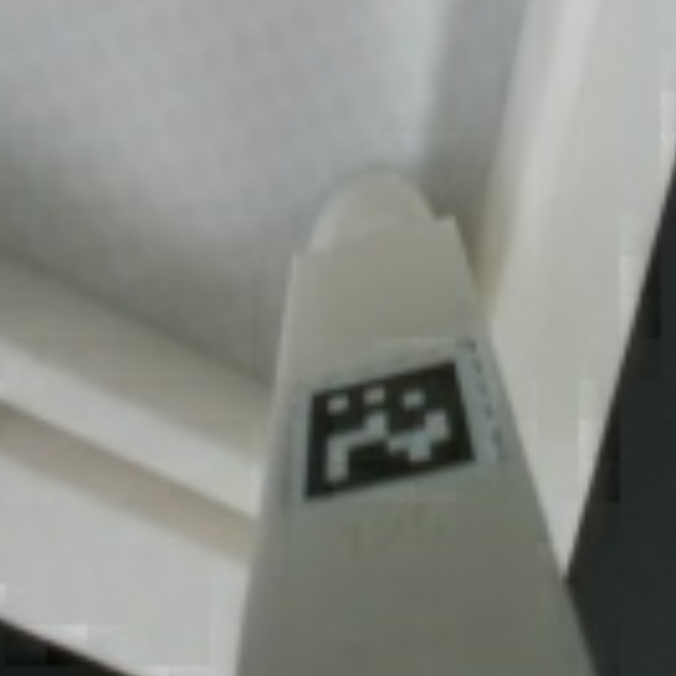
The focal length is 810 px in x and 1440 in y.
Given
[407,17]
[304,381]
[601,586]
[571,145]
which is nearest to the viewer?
[304,381]

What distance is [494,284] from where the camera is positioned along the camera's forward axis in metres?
0.15

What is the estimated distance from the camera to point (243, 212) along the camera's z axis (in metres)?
0.17

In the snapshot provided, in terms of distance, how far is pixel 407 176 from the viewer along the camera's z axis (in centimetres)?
17.1

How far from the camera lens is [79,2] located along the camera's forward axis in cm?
16.6

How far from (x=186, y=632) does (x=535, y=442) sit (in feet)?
0.24

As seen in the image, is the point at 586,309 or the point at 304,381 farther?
the point at 586,309

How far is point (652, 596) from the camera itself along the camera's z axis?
19.5 centimetres

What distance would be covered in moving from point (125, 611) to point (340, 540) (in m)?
0.09

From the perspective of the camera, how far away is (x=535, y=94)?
148 millimetres

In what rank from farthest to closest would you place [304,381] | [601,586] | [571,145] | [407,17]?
[601,586], [407,17], [571,145], [304,381]

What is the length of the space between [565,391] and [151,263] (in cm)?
8.8

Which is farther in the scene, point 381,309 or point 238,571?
point 238,571

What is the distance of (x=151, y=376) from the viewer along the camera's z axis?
166 mm

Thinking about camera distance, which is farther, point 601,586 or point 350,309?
point 601,586

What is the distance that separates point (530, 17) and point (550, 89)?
2.0 cm

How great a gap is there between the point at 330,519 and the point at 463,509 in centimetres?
1.4

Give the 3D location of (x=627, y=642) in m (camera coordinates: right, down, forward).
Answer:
(0.072, 0.043, 0.197)

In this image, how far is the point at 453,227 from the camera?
14.3 centimetres

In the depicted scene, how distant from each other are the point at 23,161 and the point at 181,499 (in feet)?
0.17

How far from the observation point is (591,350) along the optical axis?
15.3 centimetres

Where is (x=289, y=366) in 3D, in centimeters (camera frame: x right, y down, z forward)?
(-0.7, 0.2, 11.5)

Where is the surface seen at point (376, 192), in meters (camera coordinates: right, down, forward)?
(0.008, -0.017, 0.163)
